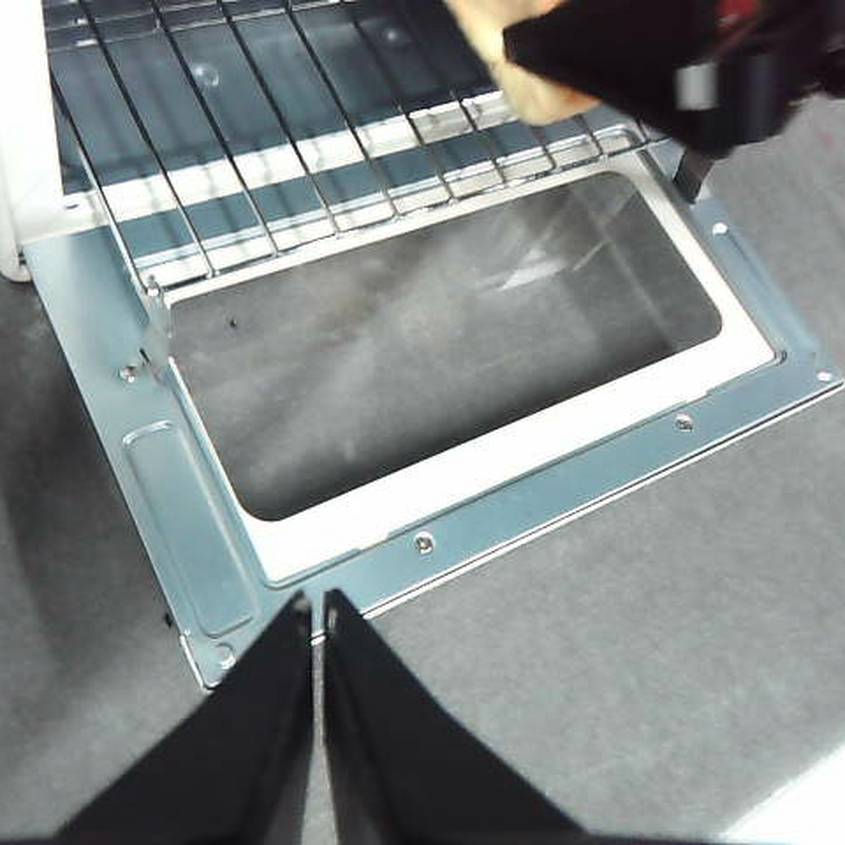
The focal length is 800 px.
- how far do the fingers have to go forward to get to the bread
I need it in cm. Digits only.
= 16.7
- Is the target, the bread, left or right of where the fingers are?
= right
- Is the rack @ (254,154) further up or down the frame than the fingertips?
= up
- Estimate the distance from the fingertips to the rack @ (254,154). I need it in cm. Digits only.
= 21.7
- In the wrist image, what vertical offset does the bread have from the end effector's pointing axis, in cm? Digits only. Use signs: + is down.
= -7.8
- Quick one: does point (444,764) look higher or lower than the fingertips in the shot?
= lower
